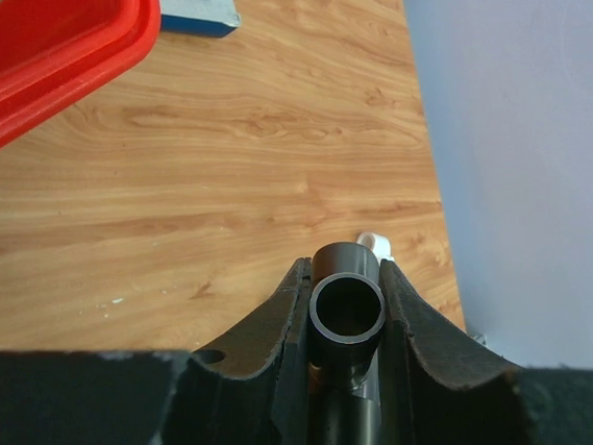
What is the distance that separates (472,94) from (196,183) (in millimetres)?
578

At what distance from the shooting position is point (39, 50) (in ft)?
0.523

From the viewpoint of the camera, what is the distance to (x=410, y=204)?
698 mm

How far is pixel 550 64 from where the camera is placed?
68.8 cm

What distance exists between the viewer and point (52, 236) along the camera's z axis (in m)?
0.336

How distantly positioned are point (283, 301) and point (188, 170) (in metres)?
0.337

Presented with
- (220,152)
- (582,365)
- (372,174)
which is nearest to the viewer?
(220,152)

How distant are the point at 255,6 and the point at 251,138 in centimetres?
16.3

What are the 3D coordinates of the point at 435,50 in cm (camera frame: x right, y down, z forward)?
(26.4, -32.8, 82.6)

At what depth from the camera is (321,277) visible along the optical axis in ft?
0.431

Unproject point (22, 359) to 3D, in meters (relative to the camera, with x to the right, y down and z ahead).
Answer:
(-0.021, 0.010, 0.037)

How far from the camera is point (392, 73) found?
0.725m

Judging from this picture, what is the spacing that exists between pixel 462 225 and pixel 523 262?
128mm

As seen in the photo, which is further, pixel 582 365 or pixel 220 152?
pixel 582 365

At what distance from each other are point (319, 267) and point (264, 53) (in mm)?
435

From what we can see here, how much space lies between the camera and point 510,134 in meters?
0.743

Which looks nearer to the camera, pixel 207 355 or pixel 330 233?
pixel 207 355

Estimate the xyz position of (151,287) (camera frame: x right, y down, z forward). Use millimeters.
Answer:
(-115, 52, 381)

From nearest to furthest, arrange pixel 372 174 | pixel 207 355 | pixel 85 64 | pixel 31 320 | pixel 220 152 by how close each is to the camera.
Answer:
pixel 207 355 < pixel 85 64 < pixel 31 320 < pixel 220 152 < pixel 372 174

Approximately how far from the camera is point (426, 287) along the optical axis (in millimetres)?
693

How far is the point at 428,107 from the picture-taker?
0.843m

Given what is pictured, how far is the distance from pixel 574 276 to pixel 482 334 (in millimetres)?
200

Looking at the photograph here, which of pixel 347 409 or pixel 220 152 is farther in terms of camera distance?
pixel 220 152
